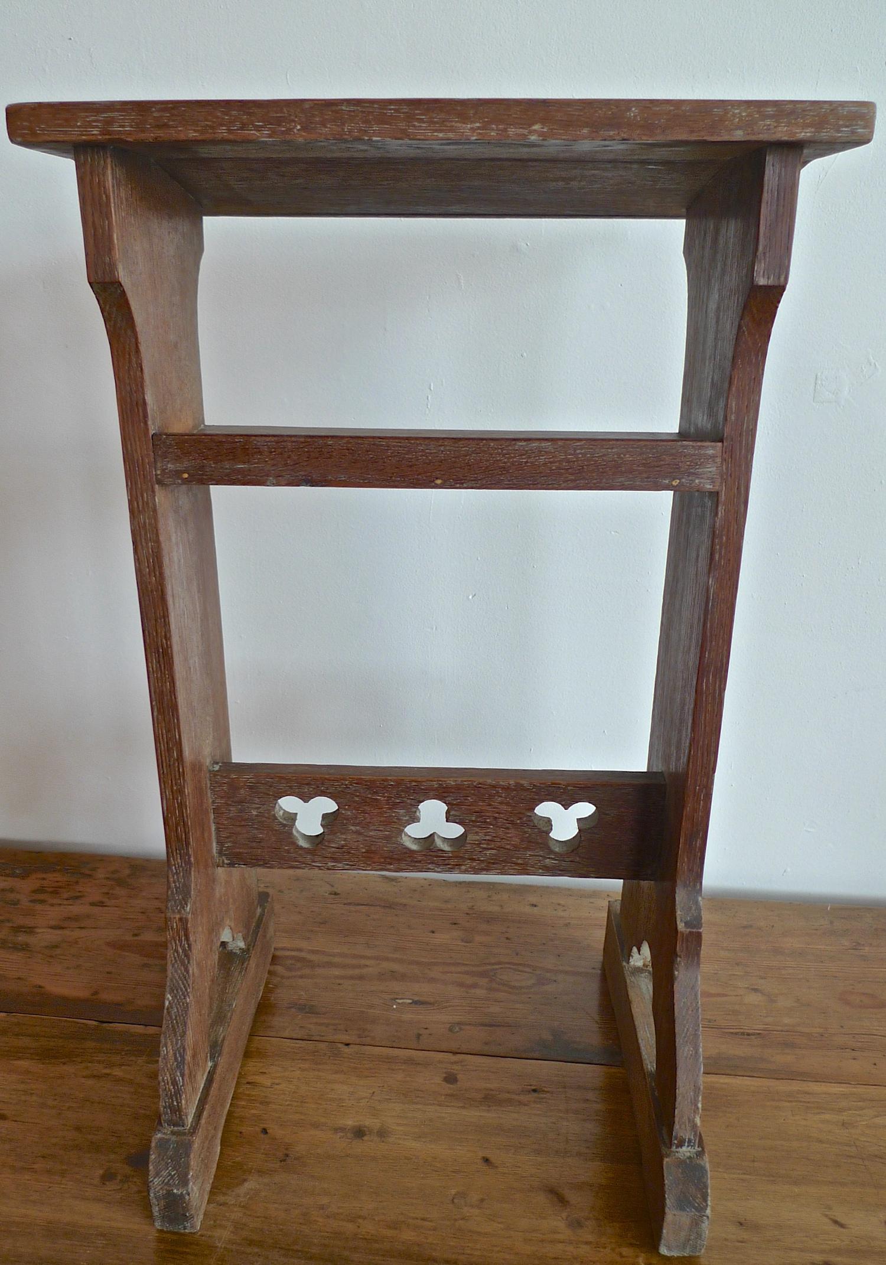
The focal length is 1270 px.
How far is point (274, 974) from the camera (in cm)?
113.7
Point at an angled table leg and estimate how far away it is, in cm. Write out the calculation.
Position in the image: (696, 671)
Opposite edges: (658, 1240), (742, 162)
Size in pixels = √((742 − 658)² + (1240 − 162)²) = 1081 px
True size ≈ 75.7 cm
Distance = focal length × true size ÷ size in pixels = 1270 × 75.7 ÷ 1081 = 88.9 cm
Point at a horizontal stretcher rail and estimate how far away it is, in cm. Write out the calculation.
Position in the image: (438, 460)
Opposite edges: (153, 449), (719, 465)
Size in pixels = √((719 − 153)² + (465 − 449)²) = 566 px
True size ≈ 36.8 cm
Distance = focal length × true size ÷ size in pixels = 1270 × 36.8 ÷ 566 = 82.6 cm
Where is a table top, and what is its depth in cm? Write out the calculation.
Position in the image: (443, 149)
Opposite edges: (13, 137), (861, 143)
Size in pixels = √((861 − 13)² + (143 − 137)²) = 848 px
True size ≈ 49.6 cm
Distance = focal length × true size ÷ size in pixels = 1270 × 49.6 ÷ 848 = 74.3 cm
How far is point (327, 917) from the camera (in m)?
1.21
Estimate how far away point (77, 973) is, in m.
1.13
